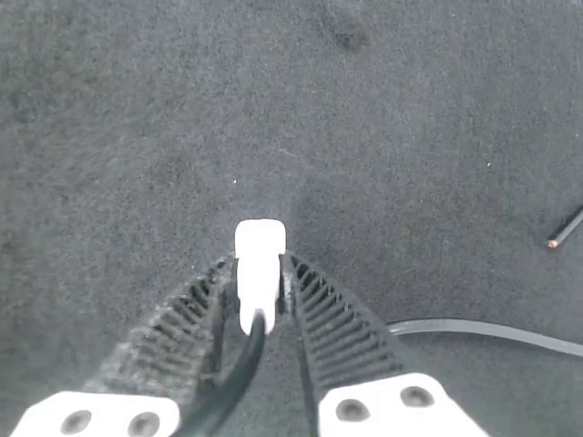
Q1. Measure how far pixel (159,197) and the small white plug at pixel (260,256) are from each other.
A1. ~5.6 centimeters

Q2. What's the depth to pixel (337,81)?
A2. ~17.2 centimeters

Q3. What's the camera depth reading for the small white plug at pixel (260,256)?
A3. ~12.8 centimeters

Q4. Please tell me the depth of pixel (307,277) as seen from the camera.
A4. ~11.8 centimeters

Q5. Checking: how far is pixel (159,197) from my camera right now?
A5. ~16.1 centimeters

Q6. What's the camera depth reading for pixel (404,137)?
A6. ~17.4 centimeters

